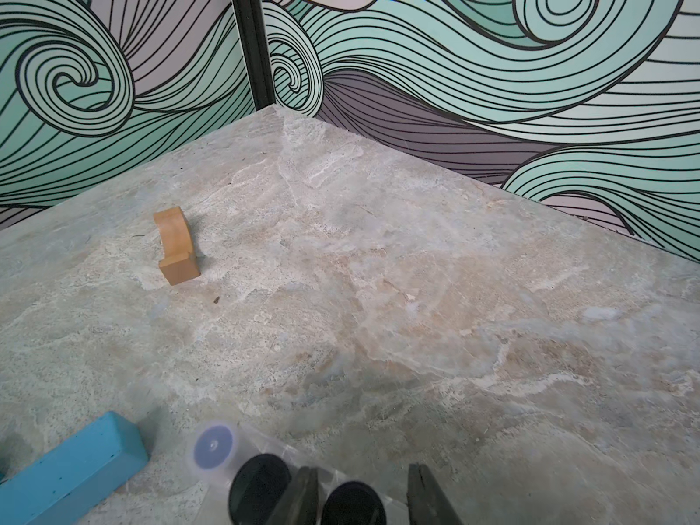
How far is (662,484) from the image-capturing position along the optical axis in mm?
171

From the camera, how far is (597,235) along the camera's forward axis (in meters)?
0.275

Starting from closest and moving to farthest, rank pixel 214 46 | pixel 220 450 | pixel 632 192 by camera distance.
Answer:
pixel 220 450
pixel 632 192
pixel 214 46

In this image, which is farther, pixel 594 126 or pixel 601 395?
pixel 594 126

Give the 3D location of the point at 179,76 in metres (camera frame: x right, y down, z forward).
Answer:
(-0.228, -0.232, 0.397)

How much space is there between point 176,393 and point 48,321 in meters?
0.115

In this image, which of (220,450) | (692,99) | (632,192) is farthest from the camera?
(632,192)

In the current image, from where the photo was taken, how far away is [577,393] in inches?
7.75

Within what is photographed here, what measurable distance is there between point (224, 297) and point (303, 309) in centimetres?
6.3

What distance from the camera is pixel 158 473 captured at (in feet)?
0.567

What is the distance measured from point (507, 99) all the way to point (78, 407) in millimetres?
438

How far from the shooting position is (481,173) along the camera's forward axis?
345 mm

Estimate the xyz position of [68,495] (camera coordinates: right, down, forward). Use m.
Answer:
(-0.137, 0.106, 0.149)

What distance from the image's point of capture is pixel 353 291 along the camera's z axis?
236 millimetres

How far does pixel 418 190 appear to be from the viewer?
300 mm

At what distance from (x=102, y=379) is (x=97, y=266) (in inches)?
3.61

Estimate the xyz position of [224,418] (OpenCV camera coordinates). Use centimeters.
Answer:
(-7.9, 9.1, 18.8)

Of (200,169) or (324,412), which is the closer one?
(324,412)

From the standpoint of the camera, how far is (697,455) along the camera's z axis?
178 mm

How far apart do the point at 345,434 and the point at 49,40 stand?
448 millimetres

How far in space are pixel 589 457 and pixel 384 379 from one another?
130mm

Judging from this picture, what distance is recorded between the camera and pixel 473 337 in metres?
0.217

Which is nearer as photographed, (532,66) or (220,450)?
(220,450)
